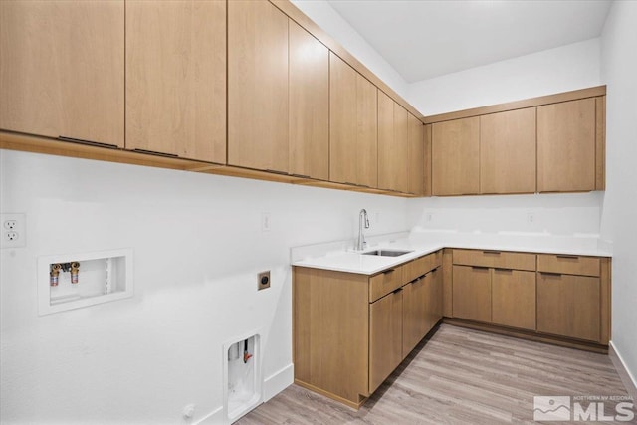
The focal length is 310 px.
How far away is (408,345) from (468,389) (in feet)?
1.55

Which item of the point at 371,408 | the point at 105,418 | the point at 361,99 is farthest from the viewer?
the point at 361,99

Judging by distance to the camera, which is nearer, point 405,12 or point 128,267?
point 128,267

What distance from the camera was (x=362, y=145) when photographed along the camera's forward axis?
242 cm

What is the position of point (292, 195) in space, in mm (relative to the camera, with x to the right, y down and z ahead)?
(-191, -122, 2270)

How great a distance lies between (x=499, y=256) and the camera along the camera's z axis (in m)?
3.17

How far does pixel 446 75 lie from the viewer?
13.1ft

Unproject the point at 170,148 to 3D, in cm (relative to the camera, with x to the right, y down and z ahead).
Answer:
(-56, -24, 119)

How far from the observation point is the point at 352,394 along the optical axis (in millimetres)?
1960

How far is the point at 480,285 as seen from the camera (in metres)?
3.27

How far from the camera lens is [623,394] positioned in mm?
2102

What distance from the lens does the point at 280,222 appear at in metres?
2.16

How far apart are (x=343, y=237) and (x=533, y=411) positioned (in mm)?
1741

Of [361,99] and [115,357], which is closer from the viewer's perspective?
[115,357]

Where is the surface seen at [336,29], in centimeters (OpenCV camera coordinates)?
(16, -162, 277)

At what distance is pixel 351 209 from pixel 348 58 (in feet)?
4.28

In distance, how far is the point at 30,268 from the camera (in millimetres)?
1085

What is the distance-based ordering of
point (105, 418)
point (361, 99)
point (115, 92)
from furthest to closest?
point (361, 99), point (105, 418), point (115, 92)

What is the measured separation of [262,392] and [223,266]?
0.88 metres

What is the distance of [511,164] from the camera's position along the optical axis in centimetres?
332

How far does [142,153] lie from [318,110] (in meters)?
1.12

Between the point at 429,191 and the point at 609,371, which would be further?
the point at 429,191

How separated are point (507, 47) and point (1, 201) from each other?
4.19m
